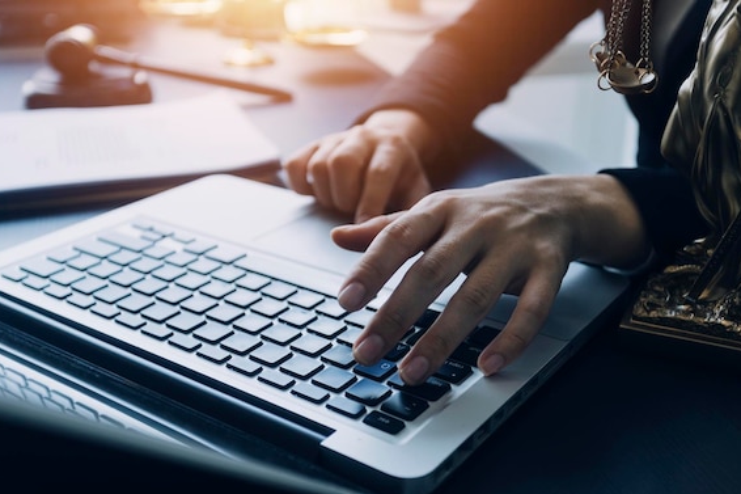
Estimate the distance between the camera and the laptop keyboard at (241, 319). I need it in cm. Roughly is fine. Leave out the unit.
67
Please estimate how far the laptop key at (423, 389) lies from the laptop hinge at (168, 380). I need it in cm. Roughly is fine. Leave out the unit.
13
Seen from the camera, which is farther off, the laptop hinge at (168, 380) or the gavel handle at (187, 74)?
gavel handle
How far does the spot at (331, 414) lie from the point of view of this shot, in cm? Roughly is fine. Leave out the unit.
59
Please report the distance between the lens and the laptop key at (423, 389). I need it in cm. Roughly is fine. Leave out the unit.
61
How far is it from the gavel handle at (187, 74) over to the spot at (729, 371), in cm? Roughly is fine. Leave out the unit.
77
